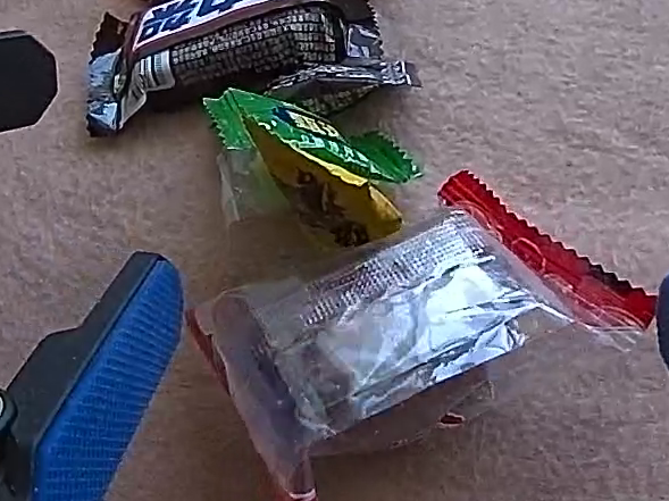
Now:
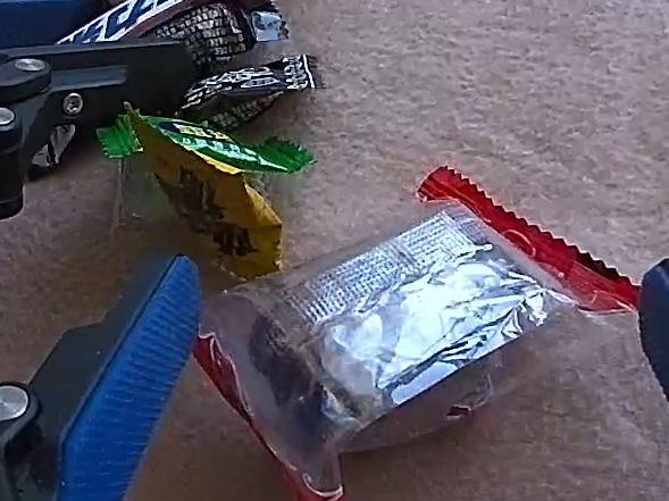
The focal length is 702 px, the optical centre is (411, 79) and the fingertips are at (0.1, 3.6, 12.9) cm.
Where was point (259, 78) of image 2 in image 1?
[354, 72]
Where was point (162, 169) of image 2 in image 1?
[274, 166]
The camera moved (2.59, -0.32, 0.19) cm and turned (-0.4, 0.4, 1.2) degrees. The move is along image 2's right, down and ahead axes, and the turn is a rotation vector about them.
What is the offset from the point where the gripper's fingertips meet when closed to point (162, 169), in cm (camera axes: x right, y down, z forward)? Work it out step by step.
Match in image 1: (274, 166)
Lens distortion: too large to triangulate
Depth ≈ 14.7 cm
Right of the camera ≈ -5.5 cm
Down from the camera ≈ 2.0 cm
From the fingertips = (right, down, depth) − fingertips = (-5.5, 2.0, 14.7) − (0.1, 3.6, 12.9) = (-5.6, -1.6, 1.8) cm
Would closing now pinch that exact spot? no
